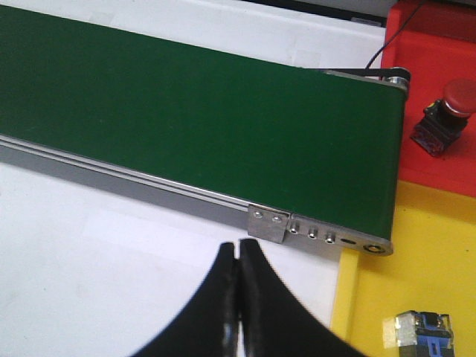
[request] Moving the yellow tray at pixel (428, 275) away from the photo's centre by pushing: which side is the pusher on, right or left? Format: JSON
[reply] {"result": "left"}
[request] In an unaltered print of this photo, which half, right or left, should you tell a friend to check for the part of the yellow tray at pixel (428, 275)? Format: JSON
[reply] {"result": "right"}
